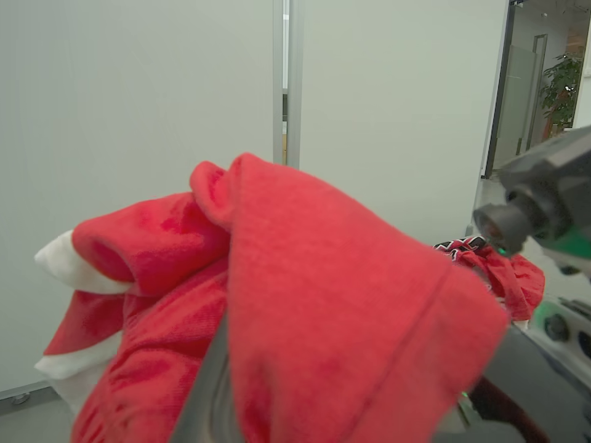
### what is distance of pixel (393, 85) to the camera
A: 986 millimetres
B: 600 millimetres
A

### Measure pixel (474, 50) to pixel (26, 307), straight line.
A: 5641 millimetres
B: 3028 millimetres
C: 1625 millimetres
C

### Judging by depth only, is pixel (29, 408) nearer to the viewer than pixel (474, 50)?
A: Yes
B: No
A

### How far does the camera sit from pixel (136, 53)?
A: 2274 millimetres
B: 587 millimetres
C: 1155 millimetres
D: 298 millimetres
B

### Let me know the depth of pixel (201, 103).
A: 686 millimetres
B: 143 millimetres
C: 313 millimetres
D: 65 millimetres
A

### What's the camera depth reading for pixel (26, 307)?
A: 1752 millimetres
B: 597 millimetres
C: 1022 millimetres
B

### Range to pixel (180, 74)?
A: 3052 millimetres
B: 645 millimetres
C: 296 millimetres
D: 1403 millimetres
B

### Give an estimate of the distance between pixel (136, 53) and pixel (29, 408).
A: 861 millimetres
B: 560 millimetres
A

